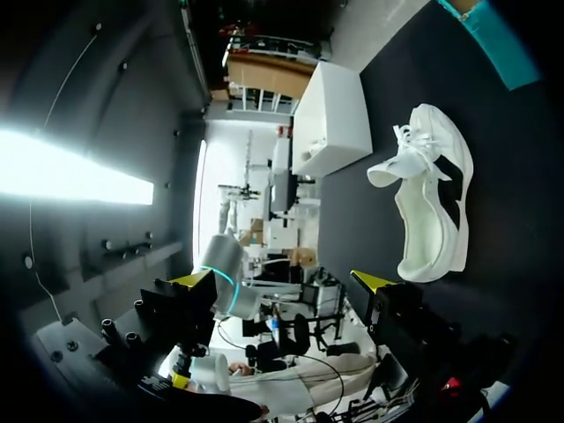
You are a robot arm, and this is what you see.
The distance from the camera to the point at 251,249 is 463.2 cm.
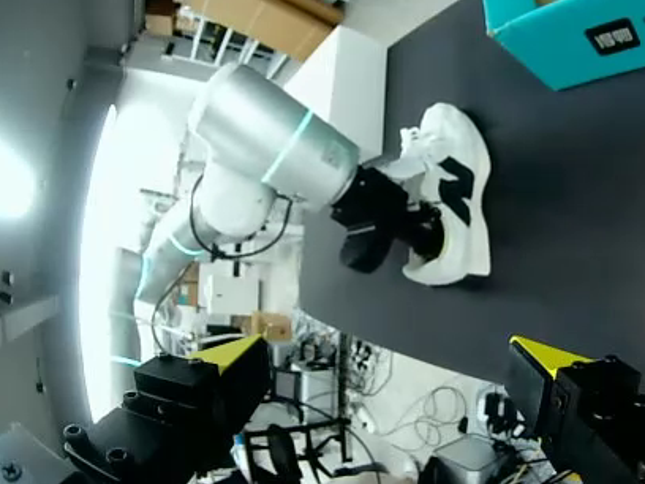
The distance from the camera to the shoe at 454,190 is 43.5 cm.
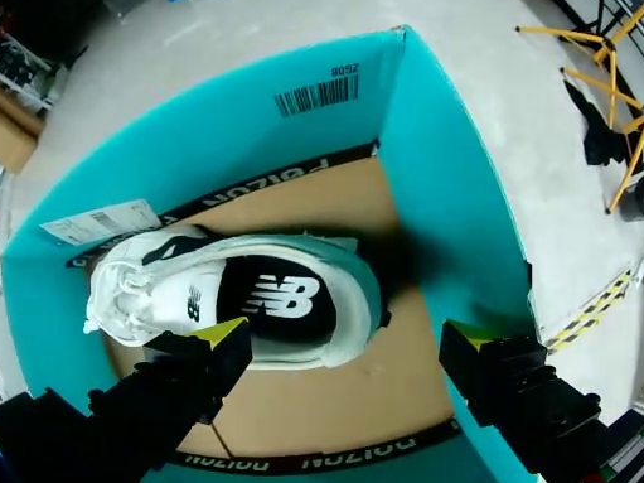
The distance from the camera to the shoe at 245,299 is 18.6 cm.
